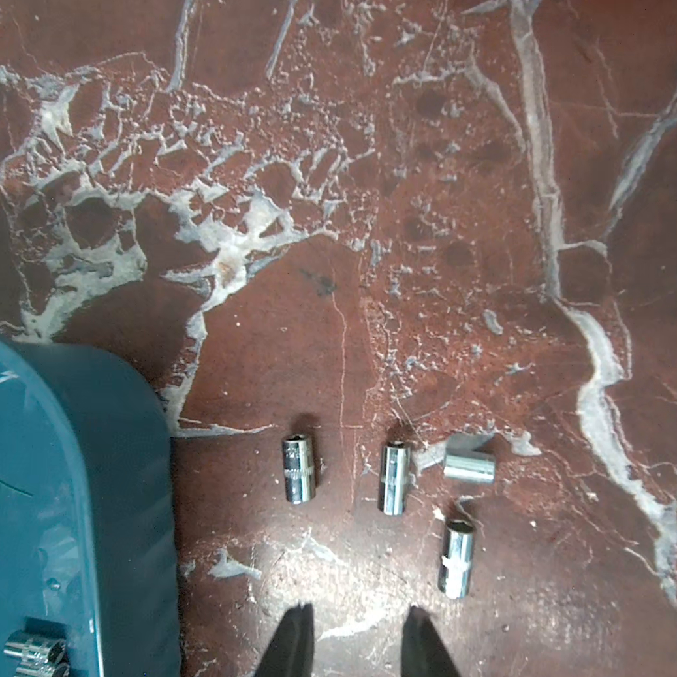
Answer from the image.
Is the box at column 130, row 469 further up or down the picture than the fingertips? Up.
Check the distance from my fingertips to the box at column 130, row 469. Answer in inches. Approximately 4.1 in.
